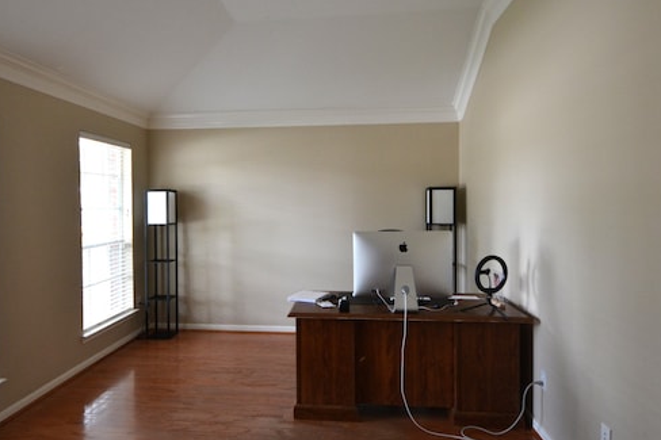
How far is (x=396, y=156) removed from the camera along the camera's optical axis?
15.7 ft

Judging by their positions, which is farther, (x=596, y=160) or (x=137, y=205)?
(x=137, y=205)

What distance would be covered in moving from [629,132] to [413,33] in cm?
231

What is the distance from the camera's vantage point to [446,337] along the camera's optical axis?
2916 mm

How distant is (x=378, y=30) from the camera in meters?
3.64

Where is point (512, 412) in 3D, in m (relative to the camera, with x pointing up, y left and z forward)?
(-1.24, -1.16, 2.85)

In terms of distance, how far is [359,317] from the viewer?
2.82 meters

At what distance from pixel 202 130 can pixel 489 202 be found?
3.16 m

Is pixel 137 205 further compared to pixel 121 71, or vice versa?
pixel 137 205

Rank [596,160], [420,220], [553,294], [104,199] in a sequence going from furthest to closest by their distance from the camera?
1. [420,220]
2. [104,199]
3. [553,294]
4. [596,160]

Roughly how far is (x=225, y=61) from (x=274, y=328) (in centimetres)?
297

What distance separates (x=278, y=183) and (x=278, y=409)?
2.53 metres

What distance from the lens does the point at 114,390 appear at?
321cm

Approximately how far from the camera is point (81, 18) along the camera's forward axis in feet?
8.67

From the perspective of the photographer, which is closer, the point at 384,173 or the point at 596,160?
the point at 596,160

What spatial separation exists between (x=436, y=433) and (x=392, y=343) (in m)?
0.60

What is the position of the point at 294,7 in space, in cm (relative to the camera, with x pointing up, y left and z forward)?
(171, 29, 330)

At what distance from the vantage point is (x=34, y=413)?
2796mm

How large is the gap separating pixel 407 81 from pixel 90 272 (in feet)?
11.9

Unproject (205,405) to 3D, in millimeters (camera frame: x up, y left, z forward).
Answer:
(-1366, 929, 3031)

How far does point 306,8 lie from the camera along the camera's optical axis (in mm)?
3323

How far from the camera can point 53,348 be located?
124 inches

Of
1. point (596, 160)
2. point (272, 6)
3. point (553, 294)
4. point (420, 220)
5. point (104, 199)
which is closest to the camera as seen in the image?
point (596, 160)
